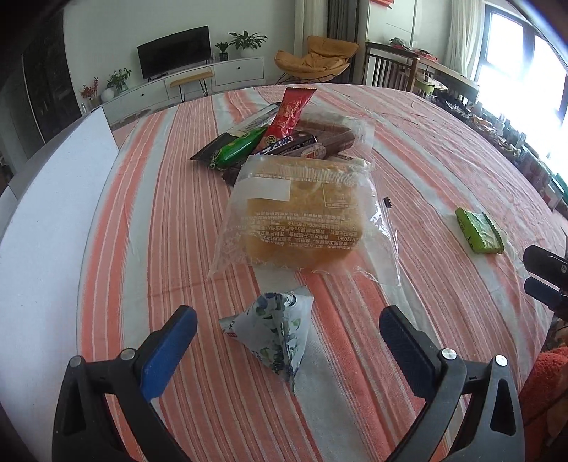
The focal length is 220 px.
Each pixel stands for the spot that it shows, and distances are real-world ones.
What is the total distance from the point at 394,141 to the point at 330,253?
0.26 m

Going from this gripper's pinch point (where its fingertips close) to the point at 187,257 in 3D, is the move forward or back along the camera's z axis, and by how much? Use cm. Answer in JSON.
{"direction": "forward", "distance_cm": 2.8}

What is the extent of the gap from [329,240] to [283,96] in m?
0.23

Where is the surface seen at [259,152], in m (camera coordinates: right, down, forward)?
(-0.027, -0.090, 0.204)

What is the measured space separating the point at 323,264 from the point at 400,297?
0.06 metres

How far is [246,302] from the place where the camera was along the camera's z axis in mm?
139

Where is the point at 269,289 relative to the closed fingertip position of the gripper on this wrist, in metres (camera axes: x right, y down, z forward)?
(-0.011, -0.004, 0.014)

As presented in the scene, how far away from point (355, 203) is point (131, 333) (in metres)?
0.18

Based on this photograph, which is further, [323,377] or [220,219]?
[220,219]

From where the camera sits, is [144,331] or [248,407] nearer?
[248,407]

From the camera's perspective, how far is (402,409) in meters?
0.09

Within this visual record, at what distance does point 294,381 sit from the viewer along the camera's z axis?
108mm

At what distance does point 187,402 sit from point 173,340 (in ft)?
0.19

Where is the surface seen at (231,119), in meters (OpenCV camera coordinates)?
(-0.091, -0.205, 0.313)

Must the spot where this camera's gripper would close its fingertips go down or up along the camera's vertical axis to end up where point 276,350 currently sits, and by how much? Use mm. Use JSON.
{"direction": "down", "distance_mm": 19}

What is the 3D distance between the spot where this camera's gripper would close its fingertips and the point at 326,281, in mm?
34

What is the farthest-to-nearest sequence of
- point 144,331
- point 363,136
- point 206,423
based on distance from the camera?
1. point 363,136
2. point 144,331
3. point 206,423

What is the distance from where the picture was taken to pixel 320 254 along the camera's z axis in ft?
0.43

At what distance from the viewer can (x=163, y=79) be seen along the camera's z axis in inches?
64.49

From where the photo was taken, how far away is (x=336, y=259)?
13.3 cm

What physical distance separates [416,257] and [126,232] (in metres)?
0.27

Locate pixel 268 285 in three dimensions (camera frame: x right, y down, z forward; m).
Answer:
(-0.012, 0.029, 0.146)

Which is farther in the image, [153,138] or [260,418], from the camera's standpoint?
[153,138]

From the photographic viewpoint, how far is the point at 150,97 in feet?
5.68

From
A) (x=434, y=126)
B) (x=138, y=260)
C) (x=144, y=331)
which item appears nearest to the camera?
(x=144, y=331)

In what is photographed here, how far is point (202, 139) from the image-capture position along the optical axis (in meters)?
0.27

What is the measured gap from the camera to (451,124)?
1.290 ft
